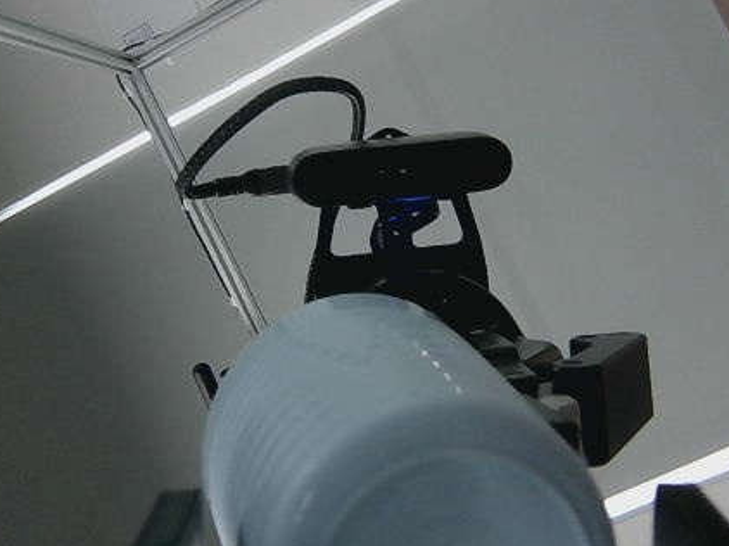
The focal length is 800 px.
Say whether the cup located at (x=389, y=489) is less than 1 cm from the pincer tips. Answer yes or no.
no
